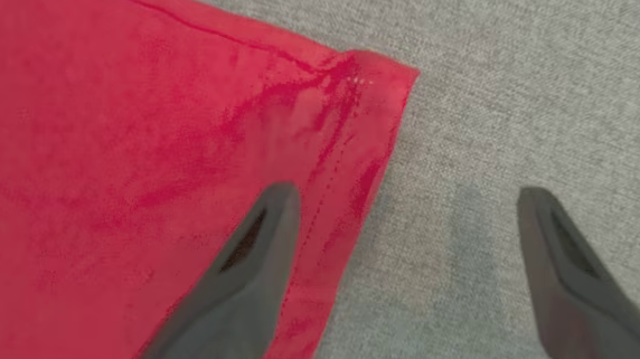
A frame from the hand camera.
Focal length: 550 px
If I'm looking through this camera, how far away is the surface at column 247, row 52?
6.1 inches
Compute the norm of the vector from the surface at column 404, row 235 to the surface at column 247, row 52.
2.7 inches
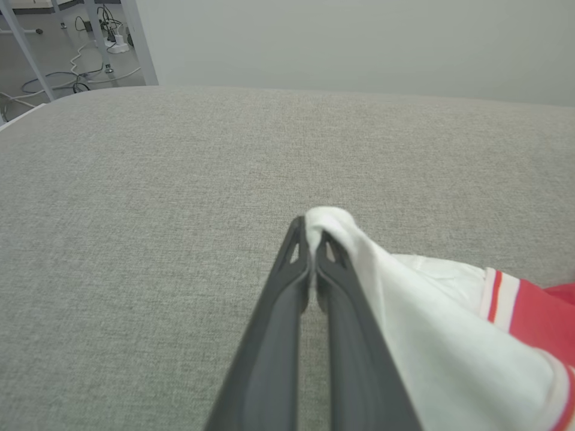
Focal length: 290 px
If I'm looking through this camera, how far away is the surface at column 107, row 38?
65.7 inches
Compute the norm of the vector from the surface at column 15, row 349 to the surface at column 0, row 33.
115.5 inches
